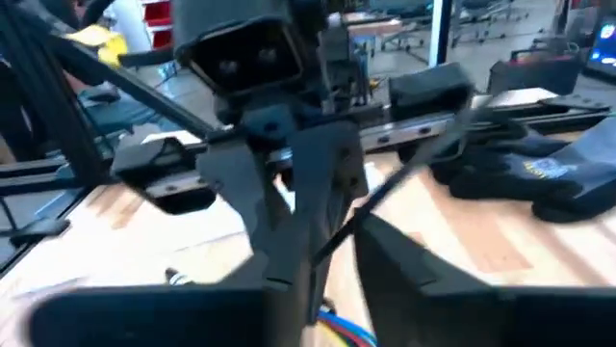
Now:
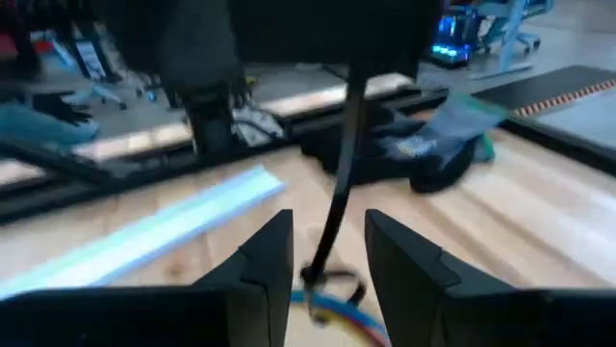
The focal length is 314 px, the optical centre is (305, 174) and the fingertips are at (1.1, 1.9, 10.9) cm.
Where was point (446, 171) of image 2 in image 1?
[583, 200]
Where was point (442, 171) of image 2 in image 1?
[577, 199]
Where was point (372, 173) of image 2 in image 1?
[486, 188]
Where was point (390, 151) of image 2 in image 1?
[513, 169]
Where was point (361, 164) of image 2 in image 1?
[474, 176]
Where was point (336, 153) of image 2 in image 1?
[450, 163]
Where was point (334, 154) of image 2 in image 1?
[448, 164]
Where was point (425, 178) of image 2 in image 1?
[554, 205]
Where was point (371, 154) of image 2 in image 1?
[488, 168]
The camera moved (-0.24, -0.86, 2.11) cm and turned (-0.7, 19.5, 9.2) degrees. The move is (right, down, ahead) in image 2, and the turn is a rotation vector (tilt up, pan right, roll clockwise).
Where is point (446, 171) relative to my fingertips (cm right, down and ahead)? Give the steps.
Match in image 1: (583, 200)
Lens distortion: small, but the shift is too small to rely on once the turn is undone
Depth ≈ 33.3 cm
Right of the camera = (x - centre x) · depth / focal length = (446 - 305) · 33.3 / 314 = 15.0 cm
Down from the camera = (y - centre y) · depth / focal length = (171 - 174) · 33.3 / 314 = -0.3 cm
Offset = (right, down, depth) - fingertips = (15.0, -0.3, 33.3) - (1.1, 1.9, 10.9) = (13.9, -2.2, 22.4) cm
Is that point where the fingertips would close? no
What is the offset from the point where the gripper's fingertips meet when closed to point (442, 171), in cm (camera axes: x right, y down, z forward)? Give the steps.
Match in image 1: (577, 199)
Lens distortion: small, but the shift is too small to rely on once the turn is undone
Depth ≈ 33.2 cm
Right of the camera = (x - centre x) · depth / focal length = (442 - 305) · 33.2 / 314 = 14.5 cm
Down from the camera = (y - centre y) · depth / focal length = (171 - 174) · 33.2 / 314 = -0.3 cm
Offset = (right, down, depth) - fingertips = (14.5, -0.3, 33.2) - (1.1, 1.9, 10.9) = (13.4, -2.2, 22.3) cm
Is that point where the fingertips would close? no
